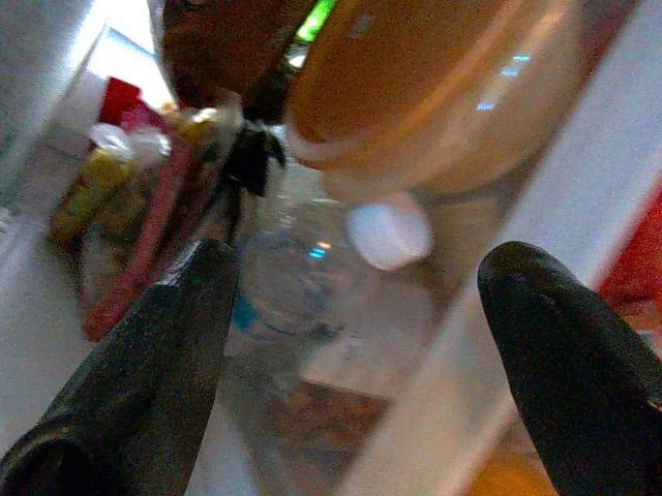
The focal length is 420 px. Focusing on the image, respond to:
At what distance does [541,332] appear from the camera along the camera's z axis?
0.075 metres

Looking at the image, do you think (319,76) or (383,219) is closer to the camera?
(383,219)

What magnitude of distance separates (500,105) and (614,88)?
0.046m

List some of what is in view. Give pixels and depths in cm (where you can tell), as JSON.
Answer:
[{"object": "orange-lidded tub", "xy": [434, 93], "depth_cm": 11.7}, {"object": "white cap", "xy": [389, 233], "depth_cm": 15.7}, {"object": "clear plastic bottle", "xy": [280, 300]}]

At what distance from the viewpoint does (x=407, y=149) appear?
5.01 inches

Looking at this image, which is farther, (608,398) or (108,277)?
(108,277)

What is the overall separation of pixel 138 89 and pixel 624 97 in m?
0.468

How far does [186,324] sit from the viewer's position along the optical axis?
0.069 m

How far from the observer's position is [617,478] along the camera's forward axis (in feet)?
0.199

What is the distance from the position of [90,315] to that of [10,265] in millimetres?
85

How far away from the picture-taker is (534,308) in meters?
0.077

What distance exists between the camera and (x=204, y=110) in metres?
0.324

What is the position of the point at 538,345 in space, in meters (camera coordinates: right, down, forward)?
(0.037, 0.018, 0.076)

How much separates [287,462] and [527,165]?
0.631 ft

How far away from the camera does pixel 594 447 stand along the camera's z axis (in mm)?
64

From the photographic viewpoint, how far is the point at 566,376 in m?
0.069

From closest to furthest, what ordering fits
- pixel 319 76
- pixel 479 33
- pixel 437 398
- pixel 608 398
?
pixel 608 398, pixel 479 33, pixel 437 398, pixel 319 76

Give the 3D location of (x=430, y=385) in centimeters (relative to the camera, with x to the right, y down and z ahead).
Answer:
(3.4, 4.9, 14.8)
